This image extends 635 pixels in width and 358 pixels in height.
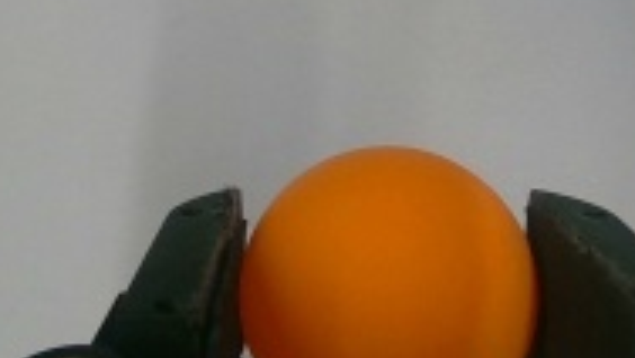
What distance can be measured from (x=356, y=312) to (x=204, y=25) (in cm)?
25.6

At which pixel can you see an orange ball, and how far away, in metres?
[386,295], 0.074 metres

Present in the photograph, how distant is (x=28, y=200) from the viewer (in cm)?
32.0

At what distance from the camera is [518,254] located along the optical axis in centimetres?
8.1

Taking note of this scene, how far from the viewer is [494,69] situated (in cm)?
27.3

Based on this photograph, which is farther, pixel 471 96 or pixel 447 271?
pixel 471 96

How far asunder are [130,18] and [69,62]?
0.112 feet

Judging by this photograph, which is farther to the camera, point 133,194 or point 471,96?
point 133,194

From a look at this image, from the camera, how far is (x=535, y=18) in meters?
0.273

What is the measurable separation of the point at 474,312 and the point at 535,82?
0.682 feet

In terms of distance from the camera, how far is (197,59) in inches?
12.21

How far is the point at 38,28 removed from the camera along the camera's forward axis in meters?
0.338

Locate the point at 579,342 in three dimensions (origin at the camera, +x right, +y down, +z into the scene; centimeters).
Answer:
(2.8, 1.7, 7.6)

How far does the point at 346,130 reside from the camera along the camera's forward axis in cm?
28.5

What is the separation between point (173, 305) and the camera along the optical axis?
0.070 meters

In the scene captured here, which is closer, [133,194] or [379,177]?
[379,177]

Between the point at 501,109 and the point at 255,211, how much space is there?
102 mm

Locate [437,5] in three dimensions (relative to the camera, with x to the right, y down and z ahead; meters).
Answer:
(0.046, -0.067, 0.285)
